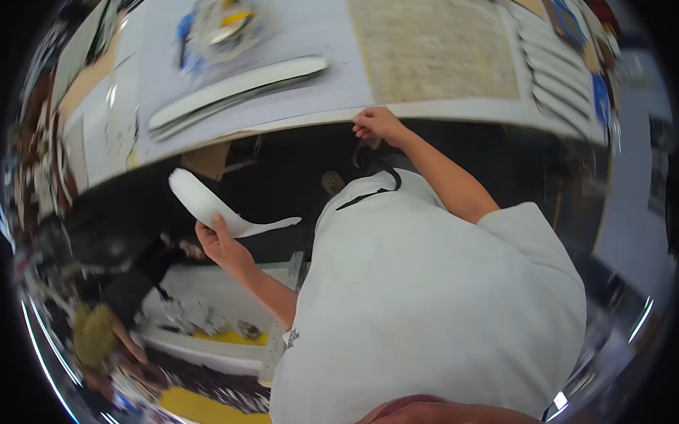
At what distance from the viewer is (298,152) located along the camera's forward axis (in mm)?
2342

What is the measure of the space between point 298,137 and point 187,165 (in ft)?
5.337

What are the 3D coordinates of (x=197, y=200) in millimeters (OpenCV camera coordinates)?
(-246, -18, 331)

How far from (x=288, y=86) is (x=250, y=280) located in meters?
0.455

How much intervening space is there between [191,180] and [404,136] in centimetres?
42.9

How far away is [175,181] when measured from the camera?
0.349 metres

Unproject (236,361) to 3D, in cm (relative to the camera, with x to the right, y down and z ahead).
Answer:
(-37.2, 54.7, 61.5)

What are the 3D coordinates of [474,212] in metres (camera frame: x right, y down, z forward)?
(0.234, 0.003, 0.340)

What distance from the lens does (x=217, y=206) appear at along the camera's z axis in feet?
1.127

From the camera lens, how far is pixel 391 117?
44.6 centimetres

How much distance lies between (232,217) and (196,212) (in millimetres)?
67

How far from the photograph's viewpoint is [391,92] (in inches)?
20.35

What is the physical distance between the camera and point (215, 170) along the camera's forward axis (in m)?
0.832

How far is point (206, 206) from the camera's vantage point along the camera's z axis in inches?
13.13

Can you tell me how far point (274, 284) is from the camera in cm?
40.8

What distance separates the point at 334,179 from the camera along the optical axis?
1.252 meters
